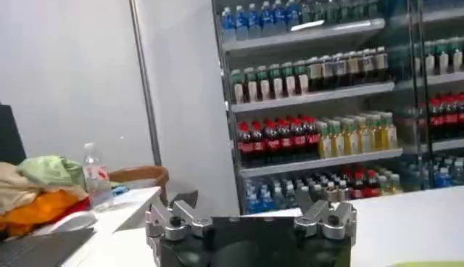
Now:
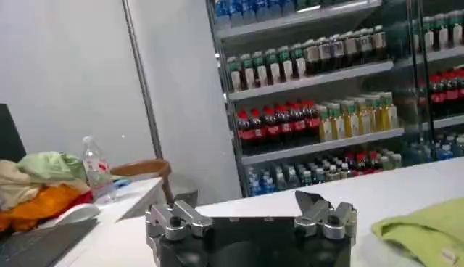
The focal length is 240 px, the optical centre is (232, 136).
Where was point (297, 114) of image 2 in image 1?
[298, 129]
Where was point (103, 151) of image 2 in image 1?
[102, 155]
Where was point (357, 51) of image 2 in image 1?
[359, 71]
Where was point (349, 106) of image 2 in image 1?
[349, 124]
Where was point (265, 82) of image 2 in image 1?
[267, 96]
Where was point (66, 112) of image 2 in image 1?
[67, 114]
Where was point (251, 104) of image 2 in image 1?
[252, 116]
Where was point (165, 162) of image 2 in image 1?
[163, 169]
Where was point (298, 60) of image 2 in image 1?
[301, 76]
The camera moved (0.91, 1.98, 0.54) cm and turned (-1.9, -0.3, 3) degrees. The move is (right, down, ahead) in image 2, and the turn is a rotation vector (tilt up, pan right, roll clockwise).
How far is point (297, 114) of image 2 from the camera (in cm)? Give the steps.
Same point in image 1: (298, 129)
Lens distortion: small
With the camera's turn undone = (298, 129) rotated by (1.9, 0.3, -3) degrees = (299, 118)
Parallax in y = 118 - 114 = 4 px, too small to triangulate
Depth ≈ 129.4 cm
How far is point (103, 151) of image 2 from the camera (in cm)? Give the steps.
Same point in image 1: (102, 155)
Lens distortion: small
With the camera's turn undone = (102, 155) rotated by (1.9, 0.3, -3) degrees = (105, 154)
Parallax in y = 154 - 151 = 3 px, too small to triangulate
Depth ≈ 193.2 cm
